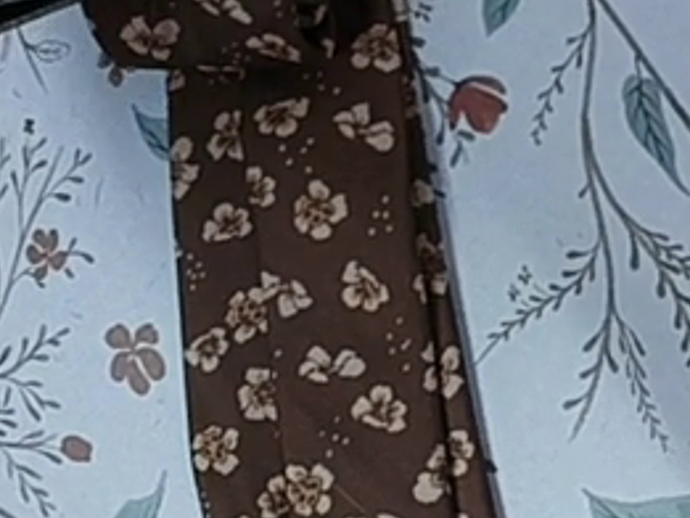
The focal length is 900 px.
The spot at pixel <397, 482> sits 0.166 metres from the camera.
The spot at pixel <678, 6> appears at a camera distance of 0.153 metres.
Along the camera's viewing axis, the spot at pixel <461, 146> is 0.169 metres out.
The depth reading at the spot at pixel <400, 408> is 0.167 metres.
